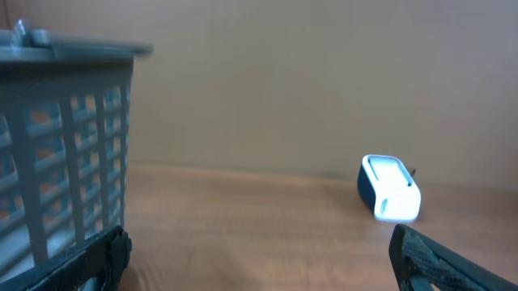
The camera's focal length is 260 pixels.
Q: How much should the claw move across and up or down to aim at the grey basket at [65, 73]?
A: 11.7 cm to the left and 4.3 cm up in the gripper frame.
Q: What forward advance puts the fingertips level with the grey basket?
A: 9.0 cm.
